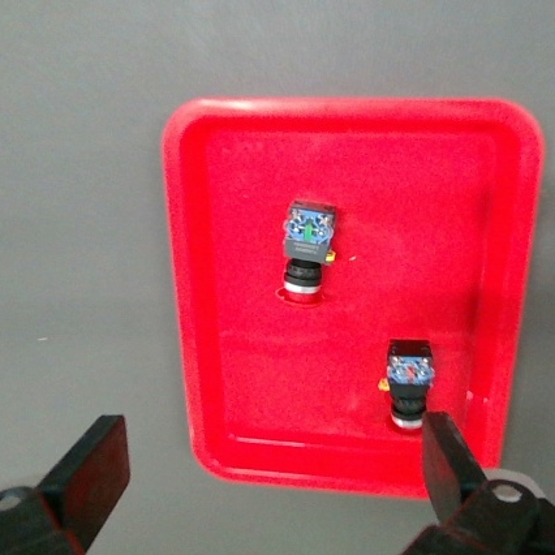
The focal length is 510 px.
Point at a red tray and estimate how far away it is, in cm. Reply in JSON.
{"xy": [430, 181], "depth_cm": 36.6}
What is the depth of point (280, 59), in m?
0.355
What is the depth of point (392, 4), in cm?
33.6
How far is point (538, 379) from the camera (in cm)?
40.7
